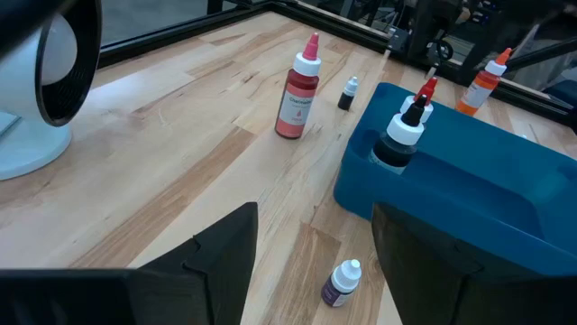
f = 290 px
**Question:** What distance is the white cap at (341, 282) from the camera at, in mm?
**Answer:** 197 millimetres.

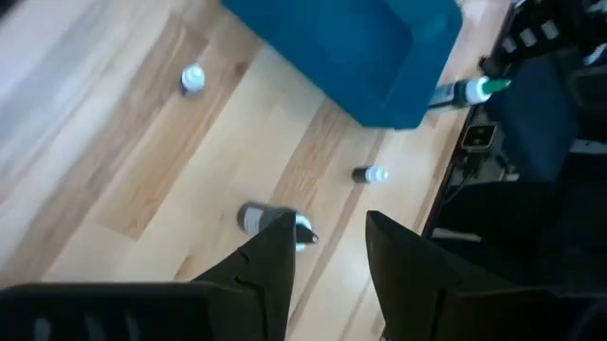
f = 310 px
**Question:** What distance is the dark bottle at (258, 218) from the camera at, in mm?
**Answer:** 269 millimetres.

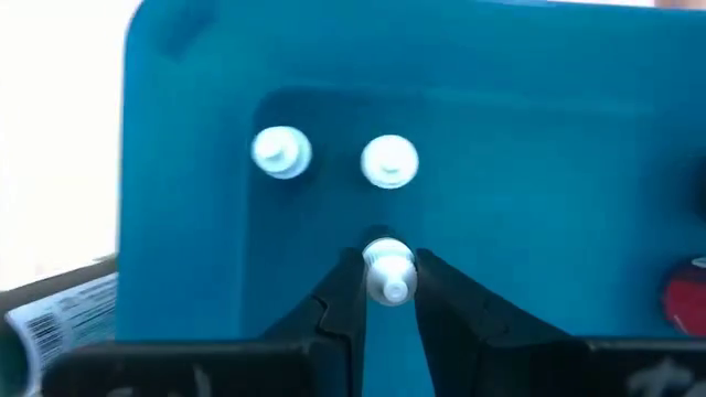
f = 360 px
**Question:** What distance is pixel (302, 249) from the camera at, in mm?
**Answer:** 156 millimetres.

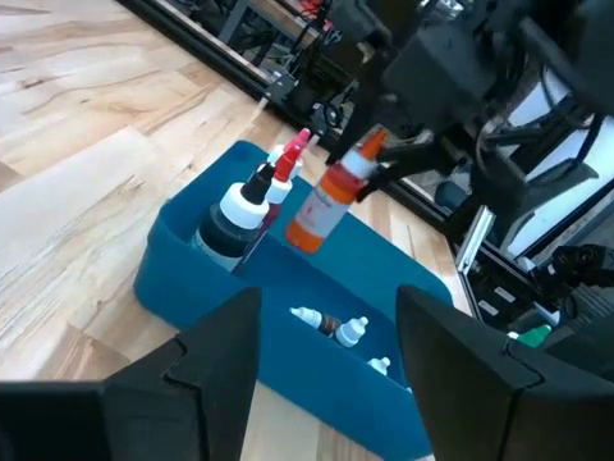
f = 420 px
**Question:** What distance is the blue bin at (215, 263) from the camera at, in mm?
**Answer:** 237 millimetres.

